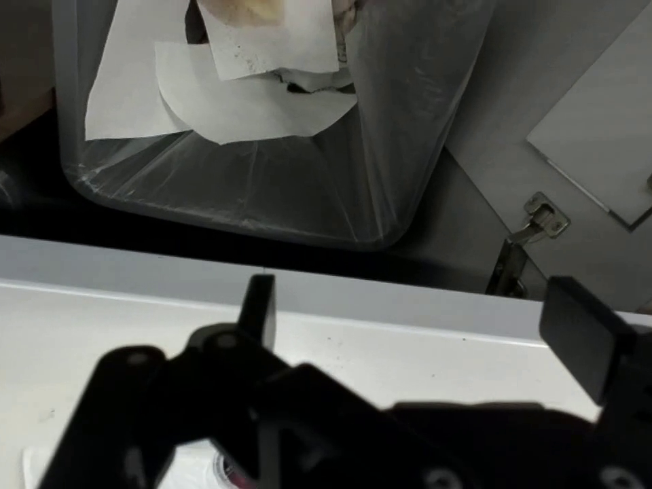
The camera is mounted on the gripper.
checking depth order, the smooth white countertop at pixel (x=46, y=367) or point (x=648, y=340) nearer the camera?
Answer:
Point (x=648, y=340).
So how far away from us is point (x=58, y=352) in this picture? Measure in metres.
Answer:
0.246 meters.
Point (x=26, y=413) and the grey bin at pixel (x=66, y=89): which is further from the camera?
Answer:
The grey bin at pixel (x=66, y=89).
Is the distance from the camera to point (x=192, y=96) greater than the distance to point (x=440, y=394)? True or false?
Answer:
True.
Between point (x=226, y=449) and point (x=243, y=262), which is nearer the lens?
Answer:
Point (x=226, y=449).
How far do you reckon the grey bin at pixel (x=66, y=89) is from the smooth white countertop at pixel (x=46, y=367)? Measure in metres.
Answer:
0.325 meters.
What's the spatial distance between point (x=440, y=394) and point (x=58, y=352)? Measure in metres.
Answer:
0.202 meters.
